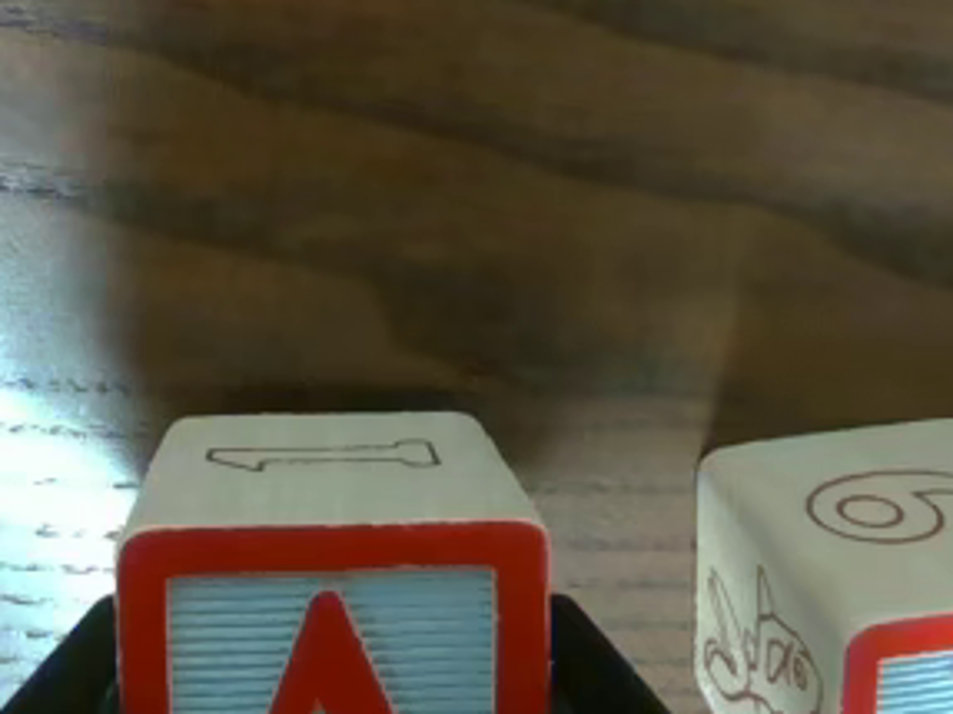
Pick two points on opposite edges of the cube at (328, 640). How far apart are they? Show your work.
Actual size ≈ 2.9 cm
Opposite edges: (121, 640), (549, 640)
Apparent size = 549 - 121 = 428 px
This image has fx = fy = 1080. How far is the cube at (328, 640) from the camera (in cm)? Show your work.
Depth = focal length × actual size / apparent size = 1080 × 2.9 / 428 = 7.3 cm
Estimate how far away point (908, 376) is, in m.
0.110
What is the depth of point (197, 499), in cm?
7.8
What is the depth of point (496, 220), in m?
0.102
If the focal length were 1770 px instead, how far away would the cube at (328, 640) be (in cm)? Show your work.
Depth = focal length × actual size / apparent size = 1770 × 2.9 / 428 = 12.0 cm
